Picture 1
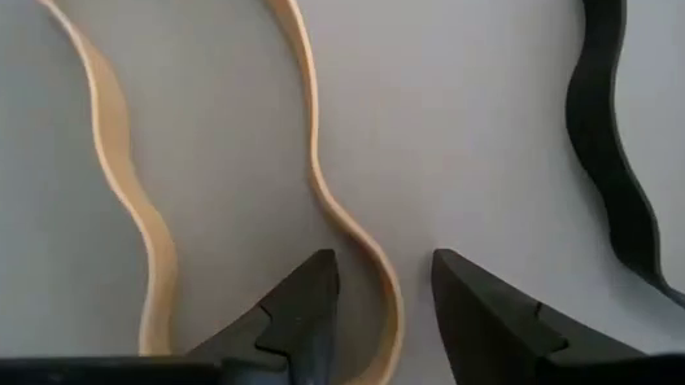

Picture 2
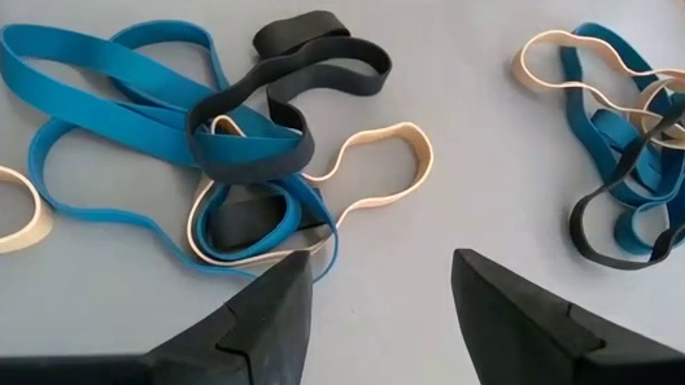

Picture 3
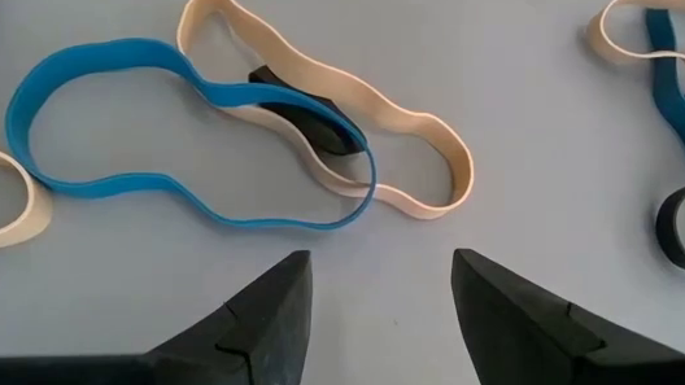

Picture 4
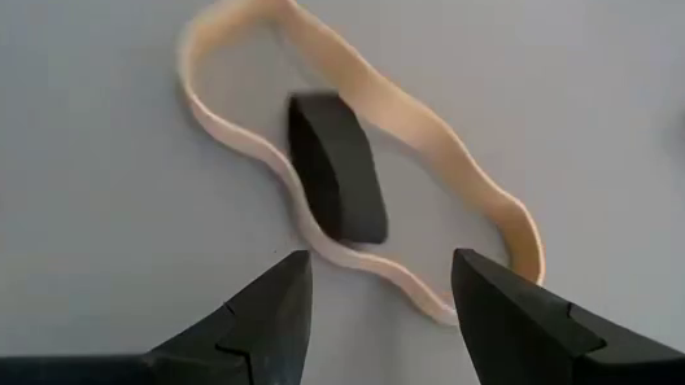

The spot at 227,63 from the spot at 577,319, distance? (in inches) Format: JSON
{"estimate_in": 6}
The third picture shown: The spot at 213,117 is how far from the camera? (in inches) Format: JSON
{"estimate_in": 7}
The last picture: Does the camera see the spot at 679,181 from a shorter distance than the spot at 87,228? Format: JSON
{"estimate": false}
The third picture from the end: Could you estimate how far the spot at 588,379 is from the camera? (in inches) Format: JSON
{"estimate_in": 2}
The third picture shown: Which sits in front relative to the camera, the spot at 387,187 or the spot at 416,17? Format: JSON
{"estimate": "spot at 387,187"}
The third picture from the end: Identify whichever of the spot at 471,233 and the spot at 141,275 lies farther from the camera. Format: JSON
{"estimate": "spot at 471,233"}
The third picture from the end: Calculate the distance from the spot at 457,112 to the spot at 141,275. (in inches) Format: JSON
{"estimate_in": 8}
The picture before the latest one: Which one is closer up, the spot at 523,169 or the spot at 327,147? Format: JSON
{"estimate": "spot at 327,147"}
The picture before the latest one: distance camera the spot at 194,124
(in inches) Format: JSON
{"estimate_in": 7}
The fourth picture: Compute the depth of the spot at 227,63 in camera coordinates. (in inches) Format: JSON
{"estimate_in": 6}
